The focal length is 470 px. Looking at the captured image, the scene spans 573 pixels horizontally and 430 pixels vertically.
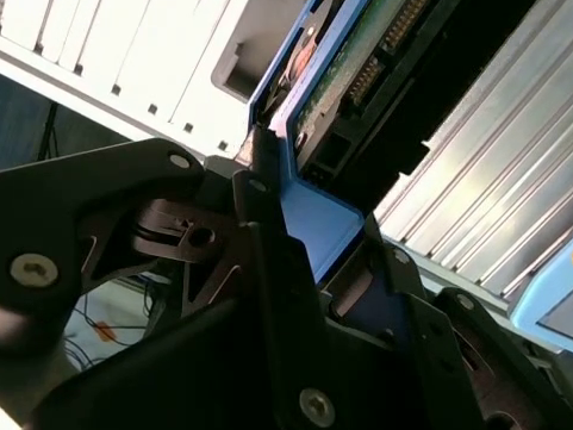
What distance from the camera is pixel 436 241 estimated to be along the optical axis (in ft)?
1.837

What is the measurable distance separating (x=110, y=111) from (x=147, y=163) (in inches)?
16.27

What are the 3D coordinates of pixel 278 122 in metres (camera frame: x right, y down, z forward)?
(-0.003, -0.034, 0.172)

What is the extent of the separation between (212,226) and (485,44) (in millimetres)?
79

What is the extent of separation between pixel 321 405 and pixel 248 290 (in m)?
0.026

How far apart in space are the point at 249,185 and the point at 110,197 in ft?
0.116

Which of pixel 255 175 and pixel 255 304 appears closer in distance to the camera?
pixel 255 304

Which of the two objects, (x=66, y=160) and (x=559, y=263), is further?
(x=559, y=263)

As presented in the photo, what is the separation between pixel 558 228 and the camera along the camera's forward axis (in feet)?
1.810

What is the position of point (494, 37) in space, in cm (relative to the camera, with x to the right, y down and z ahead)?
(5.0, -4.2, 11.4)

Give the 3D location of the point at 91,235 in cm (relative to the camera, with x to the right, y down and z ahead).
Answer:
(-3.8, 0.4, 9.0)

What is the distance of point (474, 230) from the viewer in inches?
21.76

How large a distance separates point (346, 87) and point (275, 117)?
0.055 meters

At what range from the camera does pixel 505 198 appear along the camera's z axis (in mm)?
531

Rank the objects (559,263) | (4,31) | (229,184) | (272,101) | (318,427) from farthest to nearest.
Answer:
1. (559,263)
2. (4,31)
3. (272,101)
4. (229,184)
5. (318,427)

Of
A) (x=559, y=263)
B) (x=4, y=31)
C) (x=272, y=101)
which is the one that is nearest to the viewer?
(x=272, y=101)

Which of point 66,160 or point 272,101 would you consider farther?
point 272,101

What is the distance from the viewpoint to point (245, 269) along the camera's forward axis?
0.300 ft

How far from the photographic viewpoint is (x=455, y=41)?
11.5 centimetres

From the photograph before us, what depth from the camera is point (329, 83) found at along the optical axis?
144mm

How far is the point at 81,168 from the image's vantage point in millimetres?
92

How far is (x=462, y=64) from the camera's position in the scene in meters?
0.117

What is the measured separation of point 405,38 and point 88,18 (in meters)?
0.402
